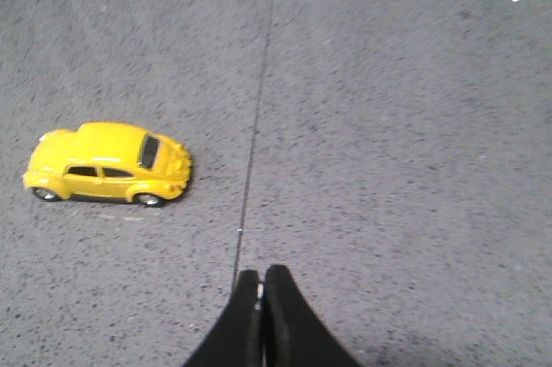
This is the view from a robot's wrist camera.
Q1. How far does the yellow beetle @ 106,160 lie from the point of view of this shot, in meters? Digits only.
A1. 0.292

Q2. Tell me the width of the yellow beetle @ 106,160 in the real world. [meters] Digits only.
A2. 0.048

Q3. What is the longest dimension of the yellow beetle @ 106,160, in meters? Digits only.
A3. 0.102

